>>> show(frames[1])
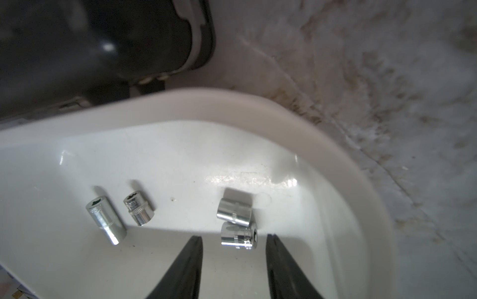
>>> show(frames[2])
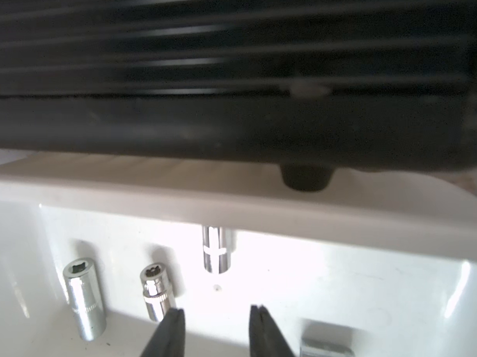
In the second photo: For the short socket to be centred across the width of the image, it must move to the right.
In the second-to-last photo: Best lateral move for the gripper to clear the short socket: right.
